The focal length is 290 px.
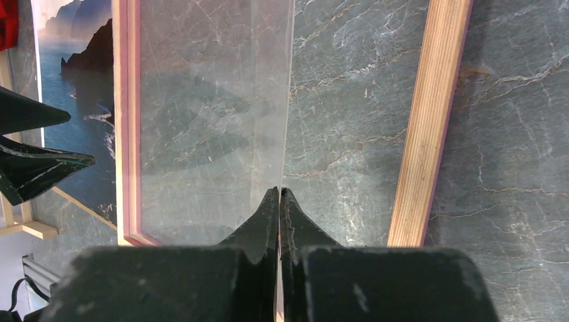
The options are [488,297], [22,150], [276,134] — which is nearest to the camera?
[488,297]

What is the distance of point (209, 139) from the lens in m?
0.274

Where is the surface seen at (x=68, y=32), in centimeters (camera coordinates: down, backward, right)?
(-18.9, -41.9, -31.4)

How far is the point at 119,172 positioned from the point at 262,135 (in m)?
0.231

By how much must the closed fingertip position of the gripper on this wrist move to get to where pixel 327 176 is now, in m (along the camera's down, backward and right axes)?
(-0.006, -0.059, 0.033)

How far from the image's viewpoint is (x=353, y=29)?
186 mm

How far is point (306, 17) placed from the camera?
0.204 meters

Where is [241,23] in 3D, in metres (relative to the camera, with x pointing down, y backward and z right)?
(-0.114, -0.237, -0.034)

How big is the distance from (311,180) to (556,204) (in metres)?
0.135

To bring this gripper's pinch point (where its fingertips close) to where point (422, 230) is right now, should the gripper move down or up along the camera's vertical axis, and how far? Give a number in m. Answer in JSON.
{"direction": "down", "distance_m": 0.021}

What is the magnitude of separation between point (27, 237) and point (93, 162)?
0.509 meters

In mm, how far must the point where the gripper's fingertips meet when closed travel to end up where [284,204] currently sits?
31

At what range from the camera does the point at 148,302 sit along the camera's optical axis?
0.030 metres

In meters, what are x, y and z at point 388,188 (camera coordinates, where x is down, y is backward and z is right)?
(0.017, -0.184, 0.067)

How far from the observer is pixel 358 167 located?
0.194m

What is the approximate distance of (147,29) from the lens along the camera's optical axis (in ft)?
1.021

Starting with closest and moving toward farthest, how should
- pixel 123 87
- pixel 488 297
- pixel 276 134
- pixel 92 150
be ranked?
pixel 488 297, pixel 276 134, pixel 123 87, pixel 92 150

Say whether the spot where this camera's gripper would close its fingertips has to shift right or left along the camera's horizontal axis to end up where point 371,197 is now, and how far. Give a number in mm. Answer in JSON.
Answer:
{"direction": "right", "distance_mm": 60}

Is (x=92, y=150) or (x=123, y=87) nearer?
(x=123, y=87)

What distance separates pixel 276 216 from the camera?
4.08 inches

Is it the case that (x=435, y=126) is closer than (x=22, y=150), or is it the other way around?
(x=435, y=126)

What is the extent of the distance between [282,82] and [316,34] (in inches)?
1.63

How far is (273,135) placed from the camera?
0.758 feet

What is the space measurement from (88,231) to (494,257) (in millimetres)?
526

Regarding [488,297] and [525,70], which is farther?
[525,70]

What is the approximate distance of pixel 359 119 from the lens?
19.0cm

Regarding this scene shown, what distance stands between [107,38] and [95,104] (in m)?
0.091
